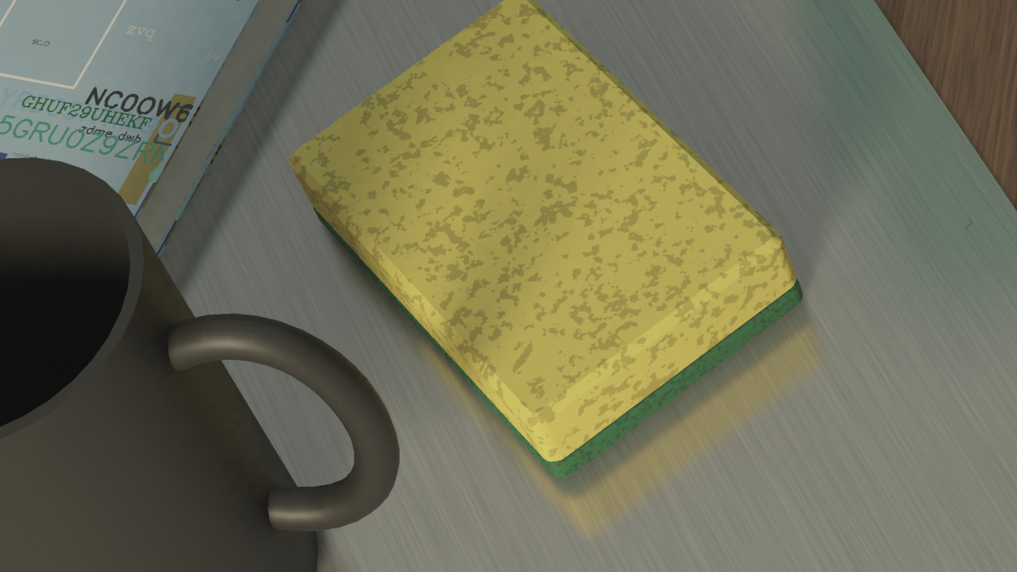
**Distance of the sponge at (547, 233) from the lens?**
825 mm.

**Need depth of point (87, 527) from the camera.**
747 mm.

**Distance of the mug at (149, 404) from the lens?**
740 mm.

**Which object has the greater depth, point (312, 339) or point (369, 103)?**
Point (369, 103).

